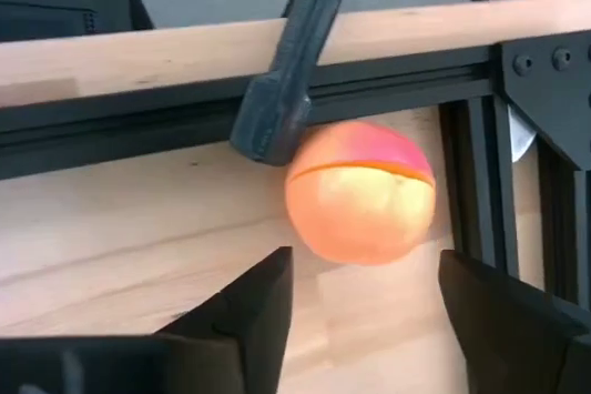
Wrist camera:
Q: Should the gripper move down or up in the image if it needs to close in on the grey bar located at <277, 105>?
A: up
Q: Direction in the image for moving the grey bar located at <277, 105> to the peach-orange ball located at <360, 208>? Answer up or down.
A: down
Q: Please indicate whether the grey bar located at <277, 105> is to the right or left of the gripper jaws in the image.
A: left
